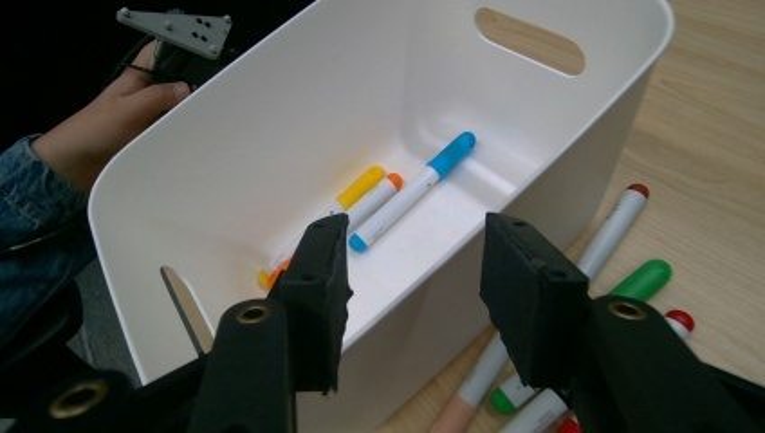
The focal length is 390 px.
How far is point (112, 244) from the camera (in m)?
0.196
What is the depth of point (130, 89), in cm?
33.3
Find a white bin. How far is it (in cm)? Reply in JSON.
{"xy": [376, 76], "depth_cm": 29.6}
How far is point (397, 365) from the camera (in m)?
0.176
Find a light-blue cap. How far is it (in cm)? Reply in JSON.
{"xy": [450, 157], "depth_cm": 31.2}
